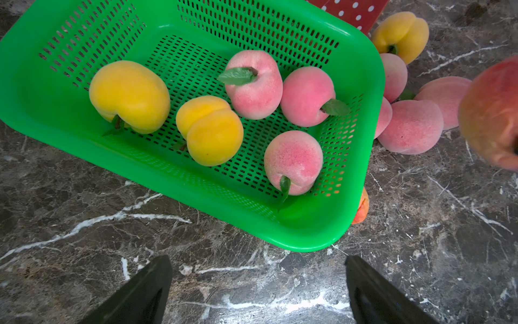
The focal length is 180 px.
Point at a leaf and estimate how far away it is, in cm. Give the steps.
Position in the image: (238, 76)
Edge pixels: (217, 77), (256, 75)
Apparent size = √((256 - 217)² + (77 - 75)²) = 39 px
Actual size ≈ 4.7 cm
Distance from the camera = focal length × actual size / apparent size = 180 × 4.7 / 39 = 21.7 cm
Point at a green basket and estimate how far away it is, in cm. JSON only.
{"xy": [184, 37], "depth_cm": 30.2}
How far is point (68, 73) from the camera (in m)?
0.212
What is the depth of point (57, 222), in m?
0.230
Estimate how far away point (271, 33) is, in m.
0.264
